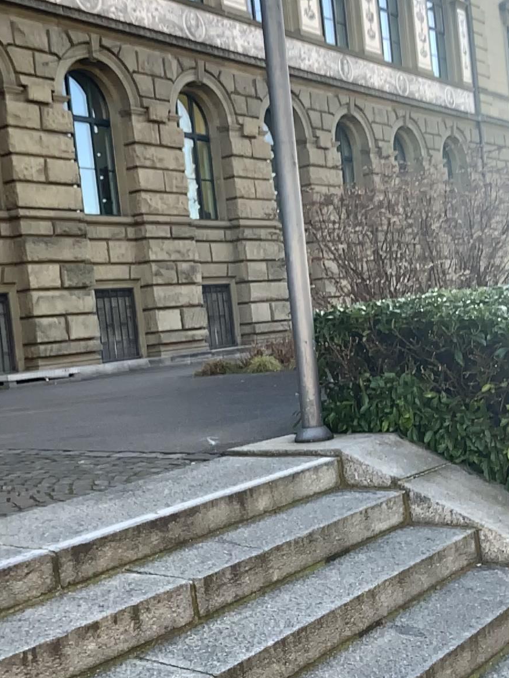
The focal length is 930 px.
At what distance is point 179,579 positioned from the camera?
3102 millimetres

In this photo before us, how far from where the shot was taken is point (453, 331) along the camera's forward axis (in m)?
4.70

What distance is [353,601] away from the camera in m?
3.22

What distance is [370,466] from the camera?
4402 millimetres

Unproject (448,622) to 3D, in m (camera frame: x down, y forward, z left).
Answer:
(0.99, 3.22, -0.68)

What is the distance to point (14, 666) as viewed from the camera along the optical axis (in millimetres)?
2530

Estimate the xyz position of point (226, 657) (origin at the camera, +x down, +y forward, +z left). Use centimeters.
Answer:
(94, 274, 8)

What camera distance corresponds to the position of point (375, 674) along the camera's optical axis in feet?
9.36

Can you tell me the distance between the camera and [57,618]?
107 inches

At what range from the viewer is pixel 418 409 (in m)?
4.78

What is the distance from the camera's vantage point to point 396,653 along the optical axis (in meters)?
3.00

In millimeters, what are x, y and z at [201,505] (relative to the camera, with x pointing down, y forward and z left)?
(654, 3656, 209)
